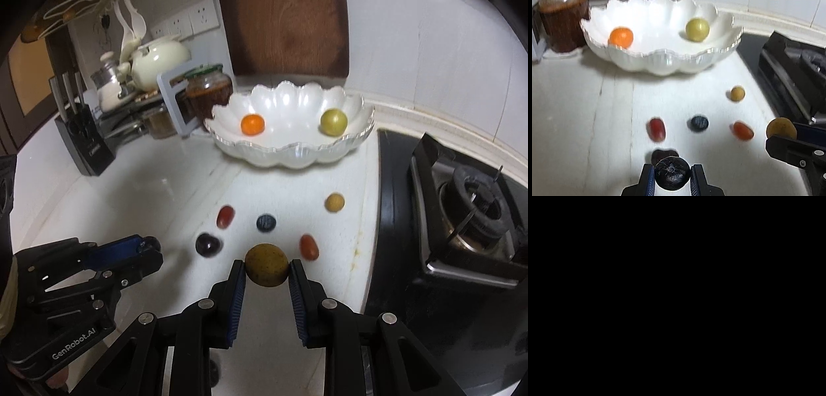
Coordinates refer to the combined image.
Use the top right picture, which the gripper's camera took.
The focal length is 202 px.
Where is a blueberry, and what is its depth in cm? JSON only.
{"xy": [672, 173], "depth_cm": 11.4}
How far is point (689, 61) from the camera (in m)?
0.253
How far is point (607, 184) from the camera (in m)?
0.193
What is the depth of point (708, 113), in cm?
26.8
